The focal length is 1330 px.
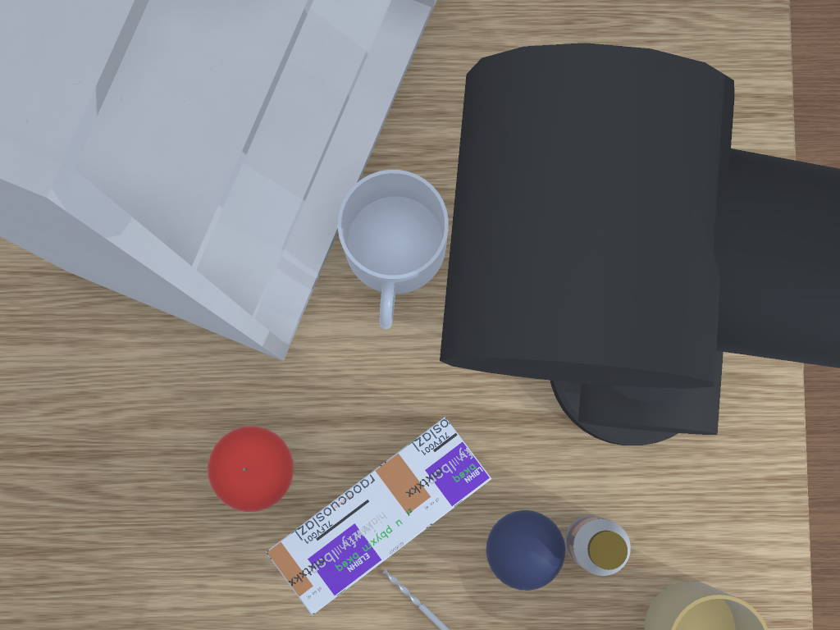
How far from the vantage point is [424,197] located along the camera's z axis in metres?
1.140

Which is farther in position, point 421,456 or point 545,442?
point 545,442

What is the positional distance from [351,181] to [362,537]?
1.168 ft

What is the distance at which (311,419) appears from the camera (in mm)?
1165

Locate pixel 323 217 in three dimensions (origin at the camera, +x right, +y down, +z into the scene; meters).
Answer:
(-0.085, -0.086, 1.170)

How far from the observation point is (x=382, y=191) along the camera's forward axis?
115.4cm

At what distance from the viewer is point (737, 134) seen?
1191 millimetres

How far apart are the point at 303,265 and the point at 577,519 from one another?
1.069 ft

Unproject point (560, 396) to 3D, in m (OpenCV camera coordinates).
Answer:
(0.120, 0.070, 1.134)

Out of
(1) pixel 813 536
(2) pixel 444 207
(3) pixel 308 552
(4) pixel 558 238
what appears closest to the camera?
(4) pixel 558 238

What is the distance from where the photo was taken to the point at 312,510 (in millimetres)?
1156

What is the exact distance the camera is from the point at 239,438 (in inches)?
43.53

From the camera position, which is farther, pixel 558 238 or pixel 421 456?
pixel 421 456

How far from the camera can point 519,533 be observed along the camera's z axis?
109.2cm

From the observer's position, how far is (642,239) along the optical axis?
48.0 cm

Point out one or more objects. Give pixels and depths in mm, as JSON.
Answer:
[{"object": "mug", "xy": [393, 234], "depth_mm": 1178}, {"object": "bottle", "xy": [597, 545], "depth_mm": 1045}]

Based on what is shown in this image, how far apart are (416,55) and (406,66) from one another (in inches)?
0.83

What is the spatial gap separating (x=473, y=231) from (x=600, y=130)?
0.061 m
